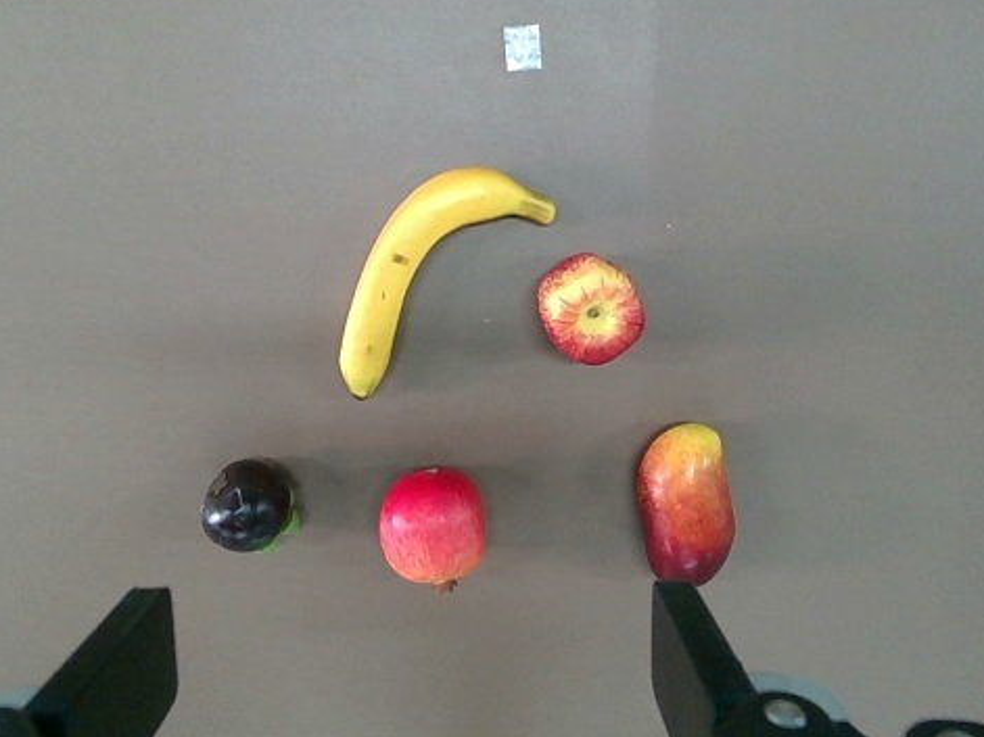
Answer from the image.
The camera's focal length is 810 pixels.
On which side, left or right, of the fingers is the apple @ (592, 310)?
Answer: Right, that's it.
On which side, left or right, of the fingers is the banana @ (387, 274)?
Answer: Left, that's it.
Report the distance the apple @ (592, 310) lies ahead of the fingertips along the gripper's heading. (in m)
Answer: 0.363m.
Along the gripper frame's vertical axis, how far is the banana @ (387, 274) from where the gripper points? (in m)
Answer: Move 0.043m up.
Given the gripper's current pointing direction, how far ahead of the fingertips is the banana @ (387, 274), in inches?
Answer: About 15.0in, forward only.
